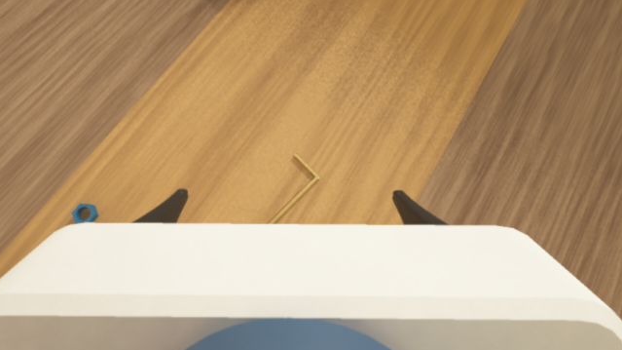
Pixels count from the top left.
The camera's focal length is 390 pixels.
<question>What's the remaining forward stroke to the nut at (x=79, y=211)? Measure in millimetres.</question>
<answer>85 millimeters</answer>
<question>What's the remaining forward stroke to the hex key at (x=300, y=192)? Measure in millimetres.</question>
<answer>104 millimeters</answer>
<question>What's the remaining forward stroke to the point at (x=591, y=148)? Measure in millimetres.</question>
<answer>146 millimeters</answer>
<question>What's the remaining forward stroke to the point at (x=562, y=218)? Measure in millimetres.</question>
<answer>113 millimeters</answer>
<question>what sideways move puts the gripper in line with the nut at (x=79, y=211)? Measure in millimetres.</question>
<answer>137 millimeters left</answer>
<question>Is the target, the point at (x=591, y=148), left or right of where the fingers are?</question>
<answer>Right</answer>
